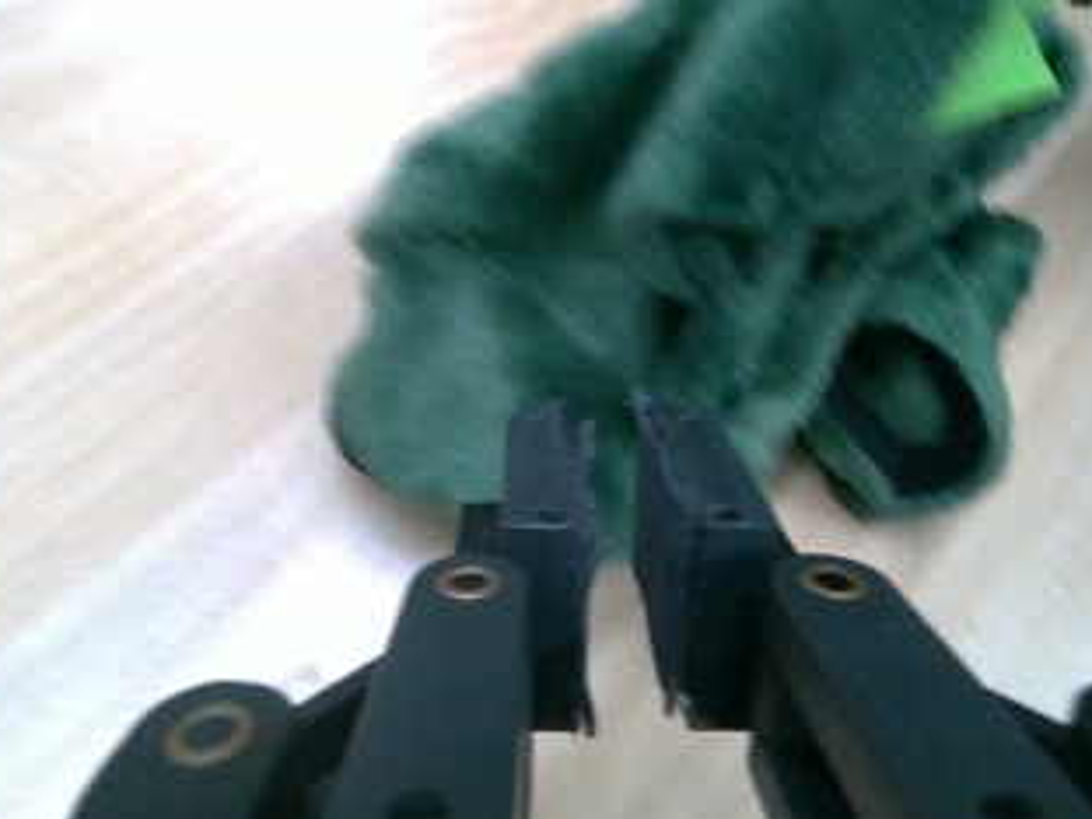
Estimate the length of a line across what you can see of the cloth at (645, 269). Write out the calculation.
True size ≈ 14.3 cm
Endpoints: (372, 269), (1034, 269)
Size in the image = 1034 − 372 = 662 px
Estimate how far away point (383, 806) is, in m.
0.048
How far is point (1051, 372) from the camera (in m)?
0.200
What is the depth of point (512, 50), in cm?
23.8
